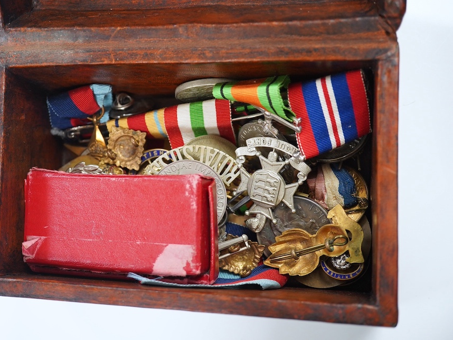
[INFO] required jaw opening for the red white and blue ribbon at (229, 277): 2.8 cm
[INFO] measured distance the red cardboard box at (120, 225) to the silver medal at (269, 179): 6.8 cm
[INFO] longest side of the pile of medals: 14.8 cm
